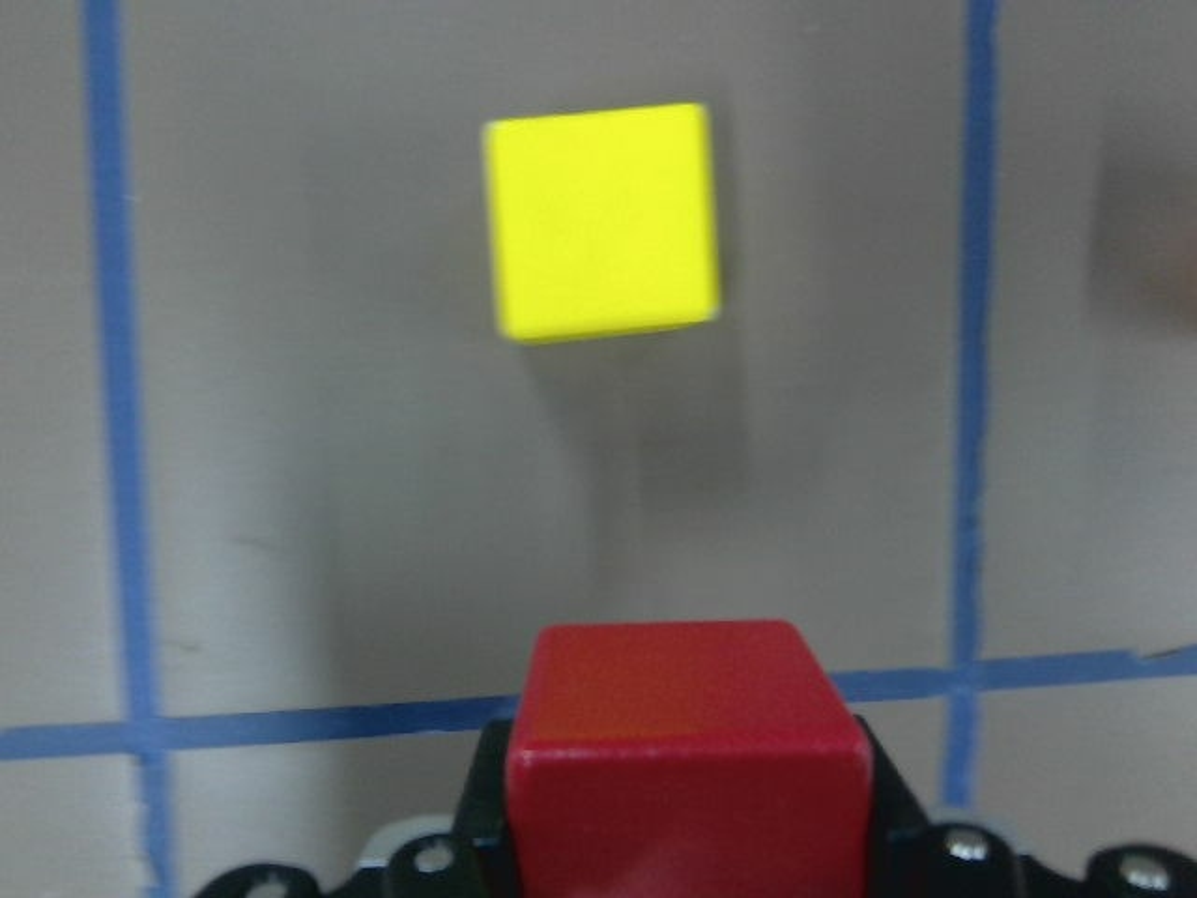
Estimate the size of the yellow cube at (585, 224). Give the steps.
True size ≈ 5.2 cm
Opposite edges: (493, 232), (713, 214)
Size in pixels = √((713 − 493)² + (232 − 214)²) = 221 px
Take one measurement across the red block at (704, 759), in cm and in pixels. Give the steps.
True size ≈ 4.9 cm
Opposite edges: (507, 759), (870, 759)
Size in pixels = 870 − 507 = 363 px
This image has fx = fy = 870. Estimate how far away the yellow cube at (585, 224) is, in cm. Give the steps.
Distance = focal length × true size ÷ size in pixels = 870 × 5.2 ÷ 221 = 20.5 cm
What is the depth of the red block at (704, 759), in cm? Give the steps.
Distance = focal length × true size ÷ size in pixels = 870 × 4.9 ÷ 363 = 11.7 cm
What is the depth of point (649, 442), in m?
0.223
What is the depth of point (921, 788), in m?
0.237
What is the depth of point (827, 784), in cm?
11.5
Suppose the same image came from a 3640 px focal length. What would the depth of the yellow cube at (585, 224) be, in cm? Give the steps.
Distance = focal length × true size ÷ size in pixels = 3640 × 5.2 ÷ 221 = 85.6 cm
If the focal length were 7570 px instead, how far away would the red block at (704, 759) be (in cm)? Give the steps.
Distance = focal length × true size ÷ size in pixels = 7570 × 4.9 ÷ 363 = 102.2 cm
